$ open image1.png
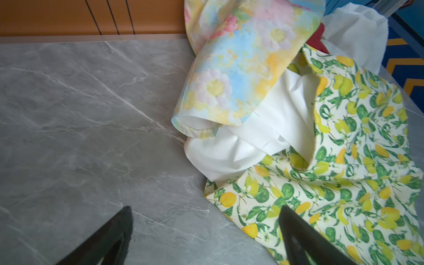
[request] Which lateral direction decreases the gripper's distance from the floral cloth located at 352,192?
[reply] right
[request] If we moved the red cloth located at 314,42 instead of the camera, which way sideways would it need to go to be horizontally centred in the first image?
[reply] left
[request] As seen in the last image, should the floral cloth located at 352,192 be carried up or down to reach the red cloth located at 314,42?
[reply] up
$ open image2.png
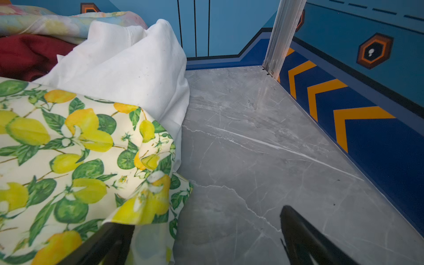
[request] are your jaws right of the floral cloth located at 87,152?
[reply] Yes.
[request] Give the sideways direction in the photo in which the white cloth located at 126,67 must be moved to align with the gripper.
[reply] right
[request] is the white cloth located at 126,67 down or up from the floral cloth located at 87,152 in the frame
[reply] up
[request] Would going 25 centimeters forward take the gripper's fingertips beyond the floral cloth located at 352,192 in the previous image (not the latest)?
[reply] Yes.
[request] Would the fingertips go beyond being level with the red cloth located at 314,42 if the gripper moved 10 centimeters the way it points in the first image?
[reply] No.
